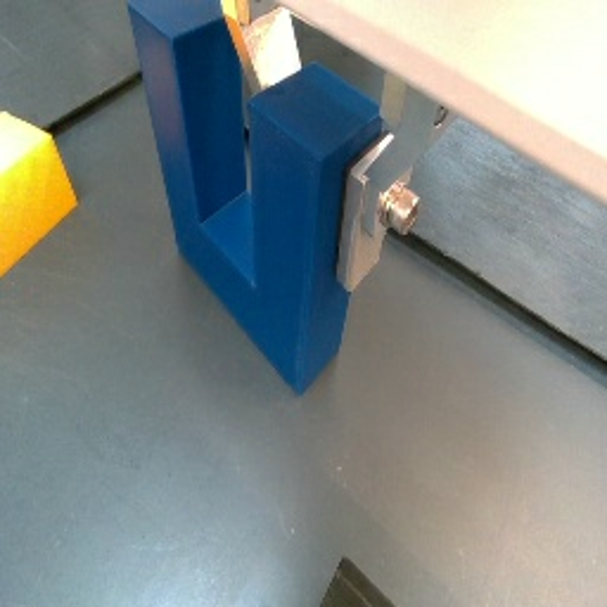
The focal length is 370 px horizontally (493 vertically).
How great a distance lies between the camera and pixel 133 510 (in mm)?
149

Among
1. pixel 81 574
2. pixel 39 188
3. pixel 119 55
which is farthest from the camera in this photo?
pixel 119 55

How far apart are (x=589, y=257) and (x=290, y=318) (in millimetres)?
157

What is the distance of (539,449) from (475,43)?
0.526 ft

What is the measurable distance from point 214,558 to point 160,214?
0.154 metres

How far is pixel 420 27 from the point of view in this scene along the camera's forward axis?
66 mm

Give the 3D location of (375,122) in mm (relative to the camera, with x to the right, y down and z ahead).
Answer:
(27, -47, 125)

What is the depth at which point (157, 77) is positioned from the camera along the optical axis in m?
0.160

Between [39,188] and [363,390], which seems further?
[39,188]

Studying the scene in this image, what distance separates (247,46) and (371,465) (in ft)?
0.443

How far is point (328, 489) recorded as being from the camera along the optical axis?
0.516ft

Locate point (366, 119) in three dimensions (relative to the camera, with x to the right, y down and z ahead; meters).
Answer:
(0.023, -0.046, 0.122)

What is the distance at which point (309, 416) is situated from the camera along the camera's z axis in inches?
6.80

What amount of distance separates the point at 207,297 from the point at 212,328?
0.016 metres

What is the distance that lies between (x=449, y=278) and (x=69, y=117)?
0.913 ft

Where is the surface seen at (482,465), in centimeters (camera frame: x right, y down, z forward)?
(8.4, 5.4, 16.6)

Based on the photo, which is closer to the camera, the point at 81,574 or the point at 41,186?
the point at 81,574

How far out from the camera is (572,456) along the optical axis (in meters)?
0.170

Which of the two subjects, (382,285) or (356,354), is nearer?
(356,354)

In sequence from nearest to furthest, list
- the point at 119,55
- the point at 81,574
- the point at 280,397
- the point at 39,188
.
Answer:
the point at 81,574 → the point at 280,397 → the point at 39,188 → the point at 119,55

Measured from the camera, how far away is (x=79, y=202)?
0.231 metres

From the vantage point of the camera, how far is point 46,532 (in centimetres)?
14.3

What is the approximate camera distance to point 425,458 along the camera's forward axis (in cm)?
16.6
